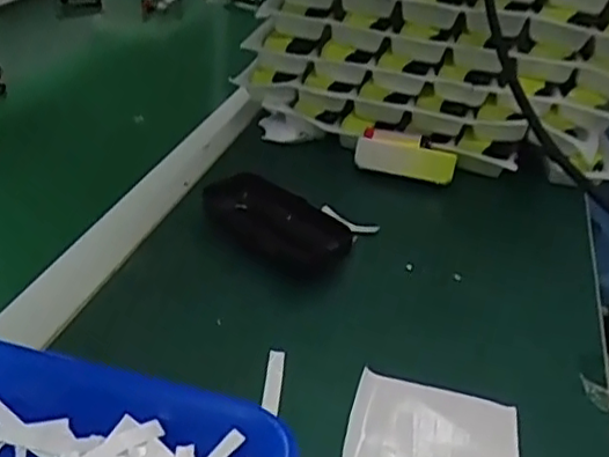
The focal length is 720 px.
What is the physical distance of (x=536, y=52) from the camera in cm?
55.3

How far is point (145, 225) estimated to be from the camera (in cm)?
56.4

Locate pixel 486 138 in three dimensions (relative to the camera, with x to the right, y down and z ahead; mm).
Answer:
(149, -74, 588)

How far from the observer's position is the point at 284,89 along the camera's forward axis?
2.021ft

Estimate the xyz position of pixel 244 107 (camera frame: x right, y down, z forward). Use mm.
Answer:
(-53, -108, 631)

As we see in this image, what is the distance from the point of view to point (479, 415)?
14.63 inches

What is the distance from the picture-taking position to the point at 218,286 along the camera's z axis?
0.458 metres

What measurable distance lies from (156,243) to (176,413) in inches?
6.43

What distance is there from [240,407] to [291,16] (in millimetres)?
374

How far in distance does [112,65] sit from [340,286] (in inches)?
29.39

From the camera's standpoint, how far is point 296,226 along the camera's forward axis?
1.608ft

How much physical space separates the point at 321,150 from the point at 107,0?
2.818 feet

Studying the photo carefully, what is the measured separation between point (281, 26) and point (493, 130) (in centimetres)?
19.5

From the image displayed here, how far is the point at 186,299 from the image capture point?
1.515 ft

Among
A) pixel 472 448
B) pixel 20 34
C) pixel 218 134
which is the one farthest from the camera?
pixel 20 34

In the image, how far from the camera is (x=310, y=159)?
2.039ft

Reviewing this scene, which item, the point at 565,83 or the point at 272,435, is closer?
the point at 272,435

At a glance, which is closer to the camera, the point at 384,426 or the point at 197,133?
the point at 384,426

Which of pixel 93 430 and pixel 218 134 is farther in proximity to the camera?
pixel 218 134

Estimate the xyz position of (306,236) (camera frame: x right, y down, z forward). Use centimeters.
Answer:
(0.1, 0.5, 48.5)

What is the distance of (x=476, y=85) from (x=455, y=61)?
0.025 m

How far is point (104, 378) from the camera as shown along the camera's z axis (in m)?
0.334

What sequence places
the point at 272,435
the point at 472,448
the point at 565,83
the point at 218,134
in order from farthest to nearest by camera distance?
1. the point at 218,134
2. the point at 565,83
3. the point at 472,448
4. the point at 272,435
